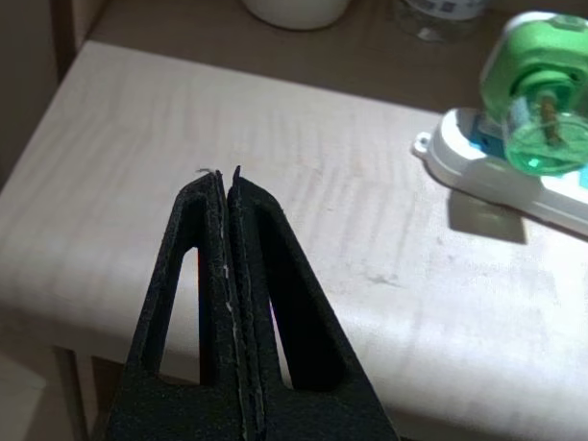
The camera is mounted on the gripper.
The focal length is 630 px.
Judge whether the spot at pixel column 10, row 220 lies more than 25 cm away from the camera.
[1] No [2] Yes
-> 2
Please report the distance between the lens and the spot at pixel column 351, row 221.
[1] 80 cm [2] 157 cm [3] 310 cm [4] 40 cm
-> 4
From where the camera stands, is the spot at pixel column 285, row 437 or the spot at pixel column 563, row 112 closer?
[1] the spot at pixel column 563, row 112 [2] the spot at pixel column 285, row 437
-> 2
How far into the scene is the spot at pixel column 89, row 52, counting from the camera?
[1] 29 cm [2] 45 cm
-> 2
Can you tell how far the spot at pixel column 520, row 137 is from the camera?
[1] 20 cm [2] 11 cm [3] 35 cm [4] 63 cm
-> 3
